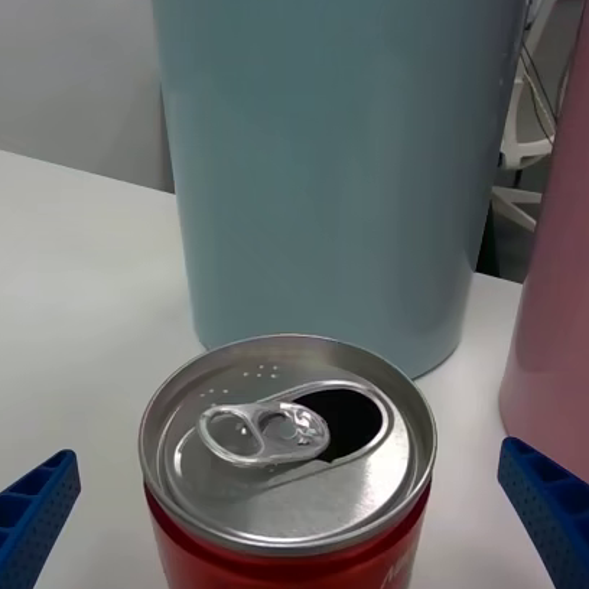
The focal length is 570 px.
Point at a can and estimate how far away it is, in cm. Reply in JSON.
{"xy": [288, 516], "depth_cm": 8.6}
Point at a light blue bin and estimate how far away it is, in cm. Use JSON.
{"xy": [338, 67], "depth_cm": 18.1}
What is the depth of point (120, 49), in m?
1.567
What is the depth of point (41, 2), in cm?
133.2
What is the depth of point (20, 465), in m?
0.226
